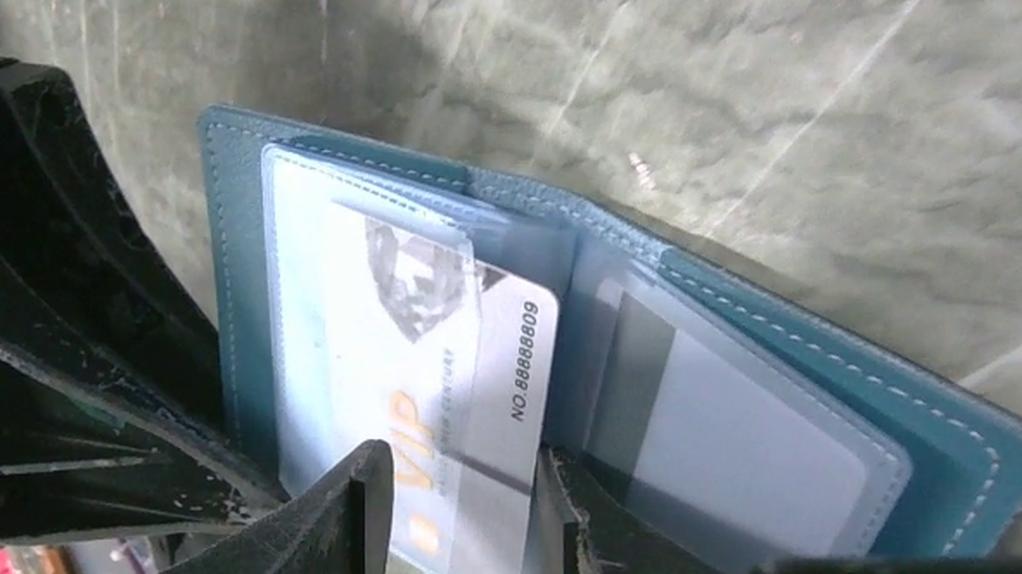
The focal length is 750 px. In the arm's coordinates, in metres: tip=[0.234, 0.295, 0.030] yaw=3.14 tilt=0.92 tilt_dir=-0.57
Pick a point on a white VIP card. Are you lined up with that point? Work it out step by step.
White VIP card: at (472, 388)
Where the gripper would land if it went straight down: (485, 450)
Offset right in the image: about -0.002 m
Offset up in the image: about 0.014 m
Image right, in the arm's axes = (cos(yaw), sin(yaw)) = (cos(3.14), sin(3.14)) = (-1.000, 0.002)
Image up, in the arm's axes = (-sin(yaw), cos(yaw)) = (-0.002, -1.000)
Move = offset right * image right + offset up * image up = -0.002 * (-1.000, 0.002) + 0.014 * (-0.002, -1.000) = (0.002, -0.014) m
New position = tip + move = (0.234, 0.295) + (0.002, -0.014) = (0.236, 0.281) m
Length of the move = sqrt(0.002^2 + (-0.014)^2) = 0.014 m
Lined up (within 0.02 m)? 0.014 < 0.02, so yes
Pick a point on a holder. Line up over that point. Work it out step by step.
Holder: at (957, 457)
Where the gripper would land if it went straight down: (485, 450)
Offset right in the image: about 0.078 m
Offset up in the image: about 0.028 m
Image right, in the arm's axes = (cos(yaw), sin(yaw)) = (cos(3.14), sin(3.14)) = (-1.000, 0.002)
Image up, in the arm's axes = (-sin(yaw), cos(yaw)) = (-0.002, -1.000)
Move = offset right * image right + offset up * image up = 0.078 * (-1.000, 0.002) + 0.028 * (-0.002, -1.000) = (-0.078, -0.028) m
New position = tip + move = (0.234, 0.295) + (-0.078, -0.028) = (0.156, 0.267) m
Length of the move = sqrt((-0.078)^2 + (-0.028)^2) = 0.083 m
Already lined up (within 0.02 m)? 0.083 >= 0.02, so no
